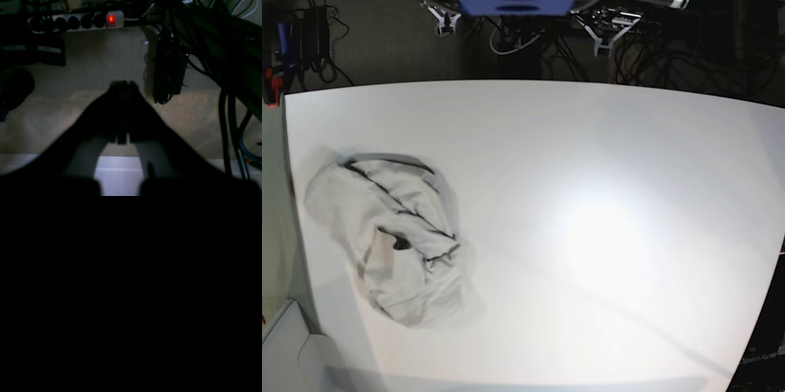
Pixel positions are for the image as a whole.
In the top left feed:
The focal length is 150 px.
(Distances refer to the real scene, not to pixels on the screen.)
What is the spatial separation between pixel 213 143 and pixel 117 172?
0.659 meters

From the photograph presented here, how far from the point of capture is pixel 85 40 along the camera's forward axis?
0.595m

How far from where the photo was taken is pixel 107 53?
0.633 m

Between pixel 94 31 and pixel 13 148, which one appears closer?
pixel 94 31

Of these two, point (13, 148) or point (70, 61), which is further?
point (13, 148)

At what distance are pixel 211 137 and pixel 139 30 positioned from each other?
0.785 meters

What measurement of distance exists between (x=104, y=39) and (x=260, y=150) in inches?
46.65

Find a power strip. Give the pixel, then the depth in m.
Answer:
[78, 21], 0.464 m

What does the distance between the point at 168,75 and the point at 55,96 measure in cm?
58.3

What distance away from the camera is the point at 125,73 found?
691 mm

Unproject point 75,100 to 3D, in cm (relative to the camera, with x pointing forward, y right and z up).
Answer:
(78.9, -30.7, -1.2)

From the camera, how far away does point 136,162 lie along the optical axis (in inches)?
42.05

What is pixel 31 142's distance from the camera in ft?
3.289

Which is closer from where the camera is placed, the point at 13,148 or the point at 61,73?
the point at 61,73

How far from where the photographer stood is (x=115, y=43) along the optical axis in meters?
0.609

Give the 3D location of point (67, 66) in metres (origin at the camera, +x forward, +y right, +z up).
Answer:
(0.669, -0.296, 0.148)

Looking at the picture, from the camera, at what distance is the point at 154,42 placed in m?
0.606

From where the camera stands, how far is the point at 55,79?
70.7 cm
